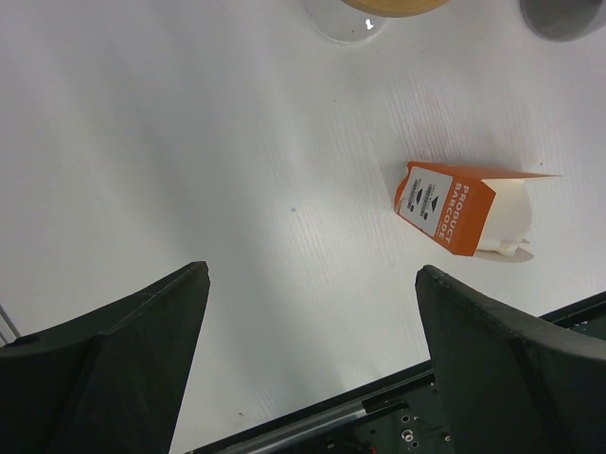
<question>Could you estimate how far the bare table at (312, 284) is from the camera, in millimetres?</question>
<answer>Approximately 379 mm.</answer>
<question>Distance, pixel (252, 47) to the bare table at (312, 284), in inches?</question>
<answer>Approximately 9.0 in.</answer>
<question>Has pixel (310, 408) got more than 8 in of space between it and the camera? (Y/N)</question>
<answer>Y.</answer>
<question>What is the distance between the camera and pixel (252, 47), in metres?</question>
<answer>Approximately 0.318 m.</answer>
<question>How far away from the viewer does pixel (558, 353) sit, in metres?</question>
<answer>Approximately 0.065 m.</answer>
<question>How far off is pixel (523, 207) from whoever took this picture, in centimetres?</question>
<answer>Approximately 28.3 cm.</answer>
